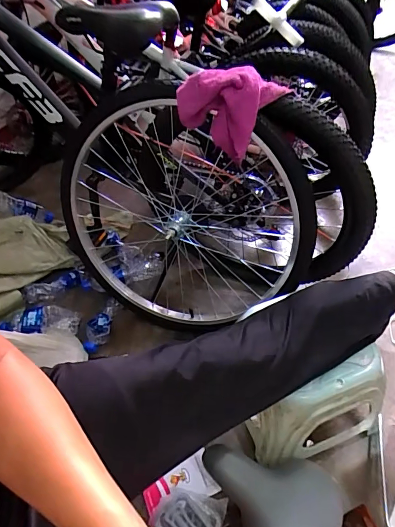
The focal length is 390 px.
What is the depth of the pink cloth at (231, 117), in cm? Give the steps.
Opposite edges: (176, 90), (250, 141)
True size ≈ 15.9 cm
Apparent size = √((250 - 176)² + (141 - 90)²) = 90 px
Depth = focal length × true size / apparent size = 390 × 15.9 / 90 = 68.9 cm
